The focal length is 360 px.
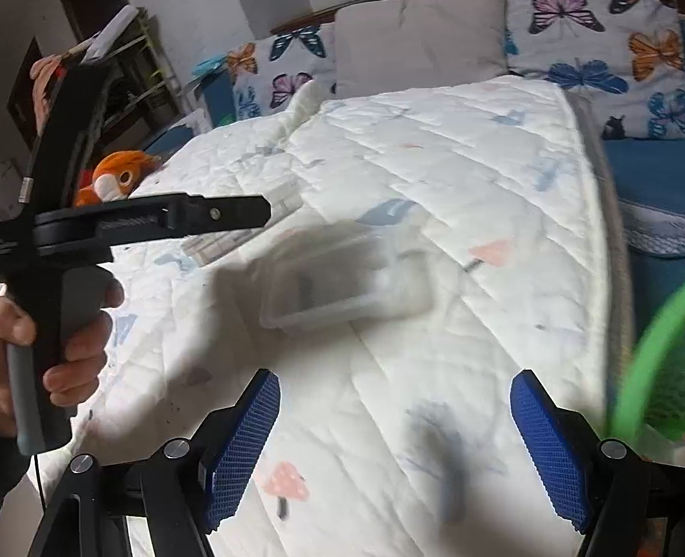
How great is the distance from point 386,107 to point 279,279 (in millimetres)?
318

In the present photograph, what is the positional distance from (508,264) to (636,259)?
0.487m

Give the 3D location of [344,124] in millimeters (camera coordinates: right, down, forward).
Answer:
(-2, -207, 463)

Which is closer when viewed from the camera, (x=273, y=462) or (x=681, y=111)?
(x=273, y=462)

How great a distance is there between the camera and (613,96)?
68.5 cm

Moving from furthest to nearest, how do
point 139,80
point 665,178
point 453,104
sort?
point 139,80 > point 665,178 > point 453,104

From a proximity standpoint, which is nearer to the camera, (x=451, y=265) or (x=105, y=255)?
(x=105, y=255)

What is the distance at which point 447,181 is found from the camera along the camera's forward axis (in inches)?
11.60

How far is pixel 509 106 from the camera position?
14.26 inches

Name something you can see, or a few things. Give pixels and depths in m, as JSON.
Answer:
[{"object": "orange toy", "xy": [114, 174], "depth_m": 0.618}]

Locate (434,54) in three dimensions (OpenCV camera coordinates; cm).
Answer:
(24.7, -66.0, 90.1)

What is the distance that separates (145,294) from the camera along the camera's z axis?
355 millimetres

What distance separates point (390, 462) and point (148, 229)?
0.155m

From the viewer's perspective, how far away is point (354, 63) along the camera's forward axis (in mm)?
1057

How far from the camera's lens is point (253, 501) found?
0.166m

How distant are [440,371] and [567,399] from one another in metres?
0.068

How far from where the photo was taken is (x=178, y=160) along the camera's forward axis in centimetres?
67.4

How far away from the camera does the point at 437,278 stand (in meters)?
0.226
